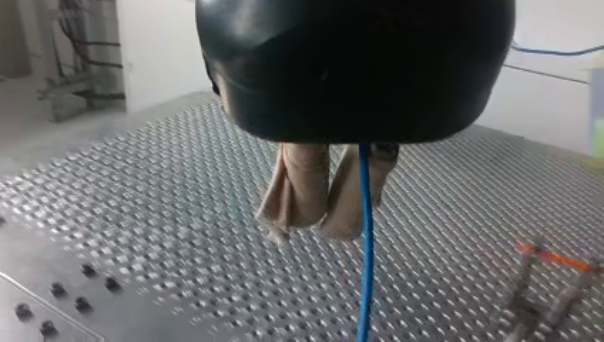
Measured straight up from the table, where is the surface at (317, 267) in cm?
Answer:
Its height is 0.0 cm.
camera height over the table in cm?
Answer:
It's 29.0 cm up.
